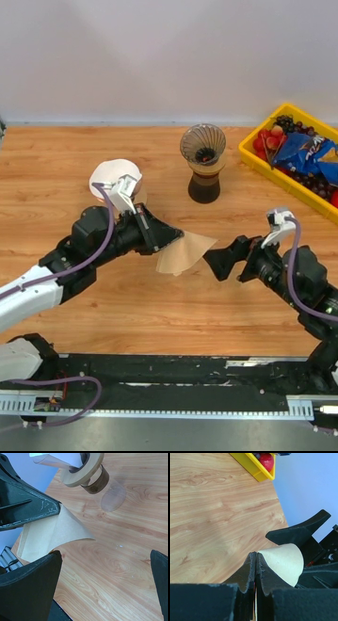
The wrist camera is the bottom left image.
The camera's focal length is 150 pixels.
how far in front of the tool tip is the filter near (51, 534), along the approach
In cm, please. approximately 3.7 cm
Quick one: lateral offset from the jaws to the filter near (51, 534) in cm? 6.2 cm left
